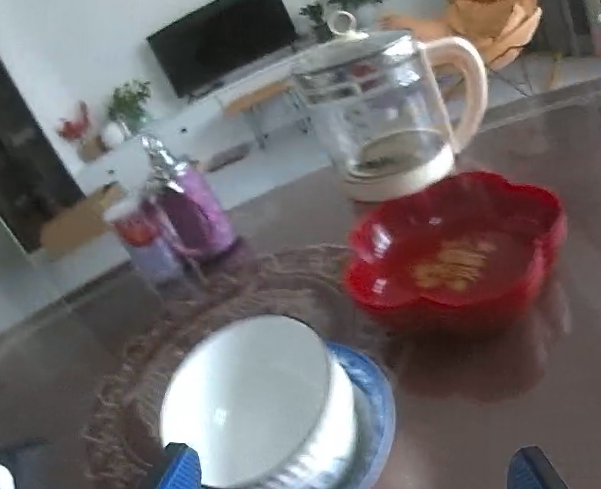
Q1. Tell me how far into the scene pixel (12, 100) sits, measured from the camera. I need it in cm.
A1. approx. 280.9 centimeters

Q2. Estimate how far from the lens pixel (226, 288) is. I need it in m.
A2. approx. 0.557 meters

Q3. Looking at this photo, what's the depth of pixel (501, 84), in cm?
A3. approx. 209.1 centimeters

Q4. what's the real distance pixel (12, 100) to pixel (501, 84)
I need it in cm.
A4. approx. 308.5 centimeters

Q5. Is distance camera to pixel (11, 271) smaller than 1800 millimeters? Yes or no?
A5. no

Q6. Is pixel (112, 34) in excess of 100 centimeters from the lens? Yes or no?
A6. yes

